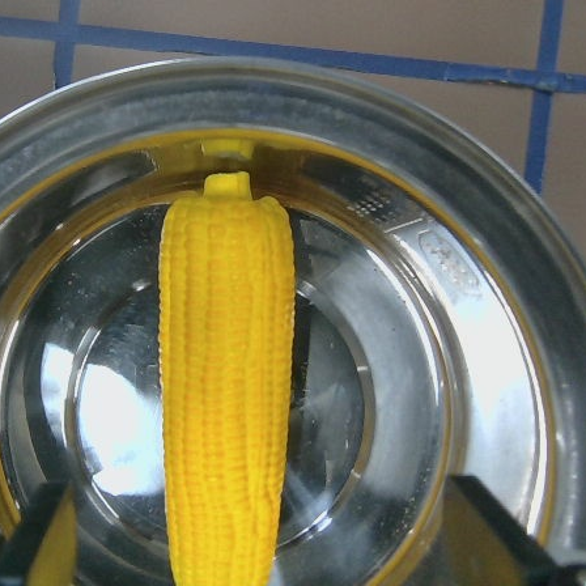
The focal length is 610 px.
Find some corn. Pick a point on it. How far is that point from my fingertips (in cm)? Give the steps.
Where the fingertips would meet: at (254, 492), depth: about 16.0 cm
Corn: at (225, 245), depth: about 20.5 cm
Ahead = object depth - fingertip depth = 20.5 - 16.0 = 4.5 cm
Right of the fingertips: about -0.6 cm
Down from the fingertips: about -6.8 cm
Total distance = sqrt(ahead^2 + right^2 + down^2) = sqrt(4.5^2 + (-0.6)^2 + (-6.8)^2) = 8.2 cm
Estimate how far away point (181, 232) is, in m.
0.208
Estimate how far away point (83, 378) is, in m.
0.267
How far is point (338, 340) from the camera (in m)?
0.263
